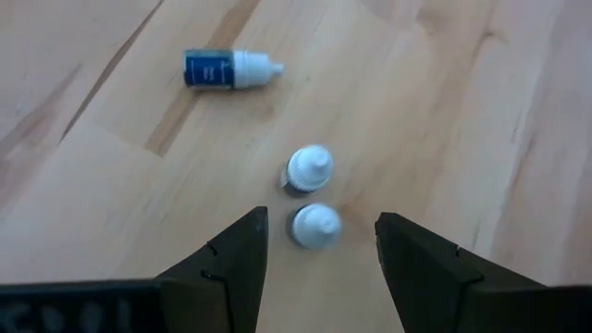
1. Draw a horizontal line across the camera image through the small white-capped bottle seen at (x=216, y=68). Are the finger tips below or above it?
below
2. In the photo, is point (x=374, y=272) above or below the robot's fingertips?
below
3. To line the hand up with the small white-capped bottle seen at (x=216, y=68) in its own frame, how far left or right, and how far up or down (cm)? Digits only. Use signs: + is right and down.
[-4.9, -5.2]
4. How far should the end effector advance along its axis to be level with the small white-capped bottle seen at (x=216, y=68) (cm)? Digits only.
5.1
